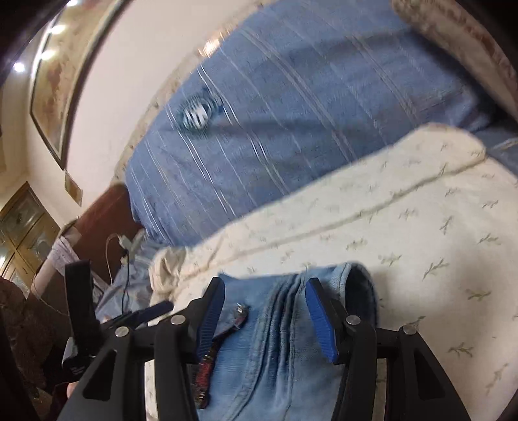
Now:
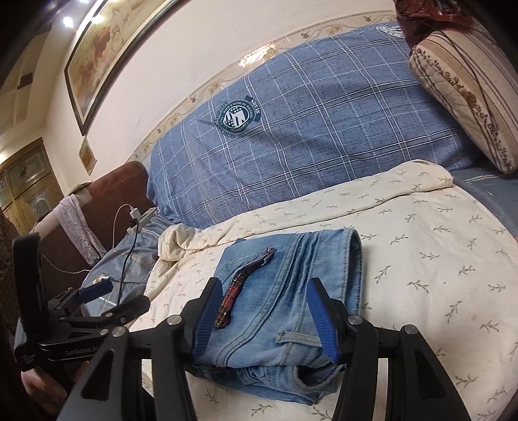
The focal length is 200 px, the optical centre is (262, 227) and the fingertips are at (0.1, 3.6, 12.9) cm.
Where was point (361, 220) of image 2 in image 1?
[375, 229]
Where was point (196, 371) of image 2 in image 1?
out of view
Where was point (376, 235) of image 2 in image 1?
[401, 257]
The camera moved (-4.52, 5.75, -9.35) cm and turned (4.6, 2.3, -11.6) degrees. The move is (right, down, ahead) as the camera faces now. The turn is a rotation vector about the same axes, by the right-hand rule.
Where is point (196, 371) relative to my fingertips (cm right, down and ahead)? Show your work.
In image 1: out of view, so can't triangulate
Depth ≈ 20.5 cm
Right of the camera ≈ -8.9 cm
Down from the camera ≈ 19.2 cm
From the fingertips = (right, down, depth) − fingertips = (-8.9, 19.2, 20.5) − (0.1, 3.6, 12.9) = (-9.0, 15.6, 7.6) cm
Would closing now pinch that exact spot? no
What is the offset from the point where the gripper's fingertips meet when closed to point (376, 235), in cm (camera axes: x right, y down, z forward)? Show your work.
In image 1: (401, 257)
Lens distortion: too large to triangulate
Depth ≈ 25.8 cm
Right of the camera ≈ 16.6 cm
Down from the camera ≈ 1.2 cm
From the fingertips = (right, down, depth) − fingertips = (16.6, 1.2, 25.8) − (0.1, 3.6, 12.9) = (16.5, -2.4, 12.9) cm
Would closing now pinch that exact spot? no
